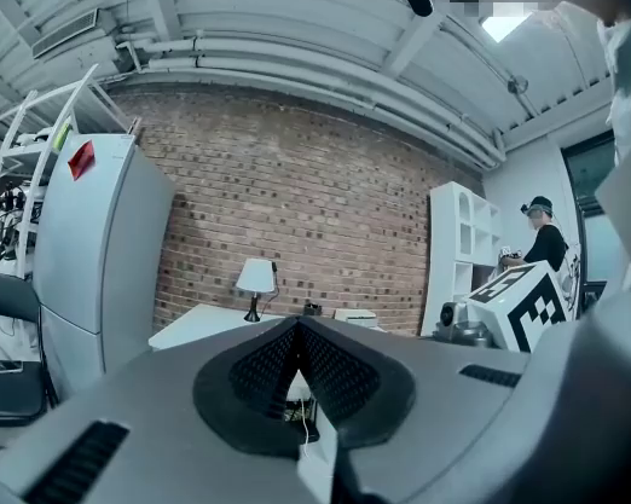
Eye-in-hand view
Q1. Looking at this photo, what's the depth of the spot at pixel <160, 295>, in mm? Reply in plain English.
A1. The range from the camera to the spot at pixel <160, 295> is 966 millimetres.

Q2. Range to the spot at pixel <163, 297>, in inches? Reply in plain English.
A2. Along the camera's viewing axis, the spot at pixel <163, 297> is 38.3 inches out.

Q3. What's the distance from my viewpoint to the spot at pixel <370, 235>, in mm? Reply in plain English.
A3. Seen from the camera, the spot at pixel <370, 235> lies at a depth of 1421 millimetres.

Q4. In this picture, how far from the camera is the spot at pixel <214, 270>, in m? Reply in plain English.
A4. The distance from the camera to the spot at pixel <214, 270> is 1.083 metres.

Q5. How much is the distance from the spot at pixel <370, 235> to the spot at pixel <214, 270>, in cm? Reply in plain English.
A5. The spot at pixel <370, 235> and the spot at pixel <214, 270> are 116.8 centimetres apart.

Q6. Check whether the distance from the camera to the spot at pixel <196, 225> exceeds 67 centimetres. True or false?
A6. True

